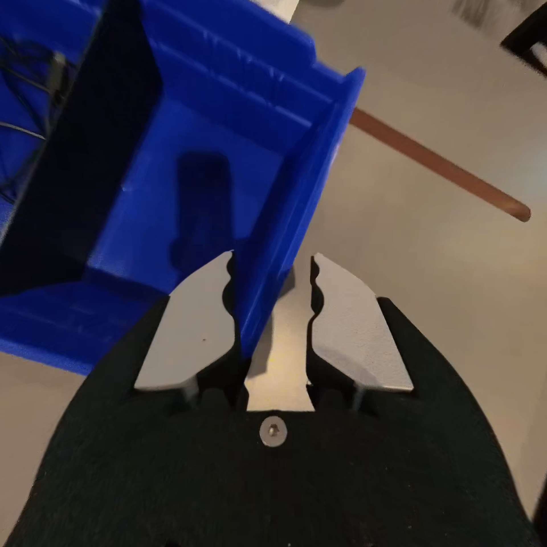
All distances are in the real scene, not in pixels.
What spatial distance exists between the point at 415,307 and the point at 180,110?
312 mm

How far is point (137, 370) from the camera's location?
6.4 centimetres

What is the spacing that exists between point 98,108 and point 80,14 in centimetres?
8.8

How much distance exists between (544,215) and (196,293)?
1.358 ft

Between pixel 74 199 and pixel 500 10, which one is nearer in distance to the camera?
pixel 74 199

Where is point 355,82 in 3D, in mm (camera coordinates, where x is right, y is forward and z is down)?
(48, 134, -112)

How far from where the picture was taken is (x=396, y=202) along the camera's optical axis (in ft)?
0.821

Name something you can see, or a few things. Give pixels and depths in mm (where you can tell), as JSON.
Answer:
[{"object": "brown strip", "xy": [438, 165], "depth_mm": 258}, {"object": "divider", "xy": [89, 165], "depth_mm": 157}, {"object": "blue bin", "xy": [298, 189]}]

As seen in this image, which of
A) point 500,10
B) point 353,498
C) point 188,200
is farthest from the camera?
point 500,10

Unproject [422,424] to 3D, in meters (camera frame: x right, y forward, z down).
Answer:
(0.034, 0.053, 0.035)

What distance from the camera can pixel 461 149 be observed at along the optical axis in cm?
26.3

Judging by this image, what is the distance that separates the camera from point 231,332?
0.250ft

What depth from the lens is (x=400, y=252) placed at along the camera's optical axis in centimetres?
25.1

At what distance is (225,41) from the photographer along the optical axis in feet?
0.481

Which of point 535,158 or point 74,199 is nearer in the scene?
point 74,199

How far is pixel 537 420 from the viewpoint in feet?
0.913

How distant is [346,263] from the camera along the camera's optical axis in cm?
24.1

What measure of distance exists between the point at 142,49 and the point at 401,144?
0.249 metres
